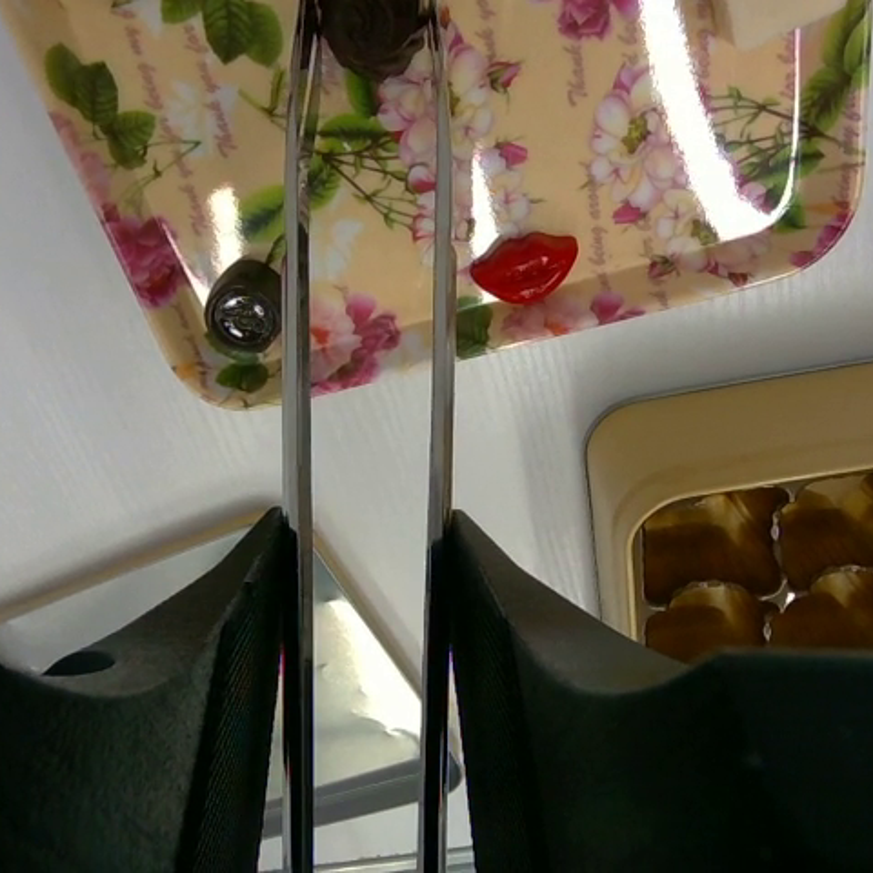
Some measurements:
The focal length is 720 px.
If a spotlight crossed the photo starting at the left edge, would it light the tray located at <701, 162> before or after lighting the centre? Answer in JSON.
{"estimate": "after"}
Is the tray located at <701, 162> farther from the left or right edge of the photo? Answer in JSON.
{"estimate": "left"}
